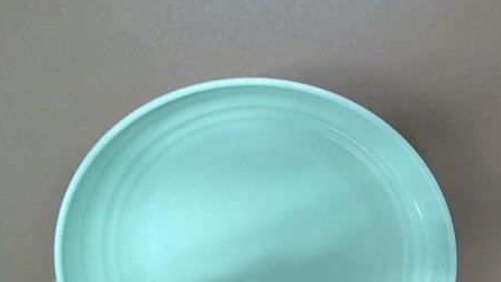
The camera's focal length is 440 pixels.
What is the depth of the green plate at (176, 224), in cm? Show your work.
Physical span ≈ 18.8 cm
Opposite edges: (53, 260), (452, 225)
Apparent span = √((452 − 53)² + (260 − 225)²) = 401 px
Depth = focal length × physical span / apparent span = 440 × 18.8 / 401 = 20.6 cm
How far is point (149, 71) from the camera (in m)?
0.207
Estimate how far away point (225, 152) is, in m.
0.214
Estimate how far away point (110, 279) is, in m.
0.222
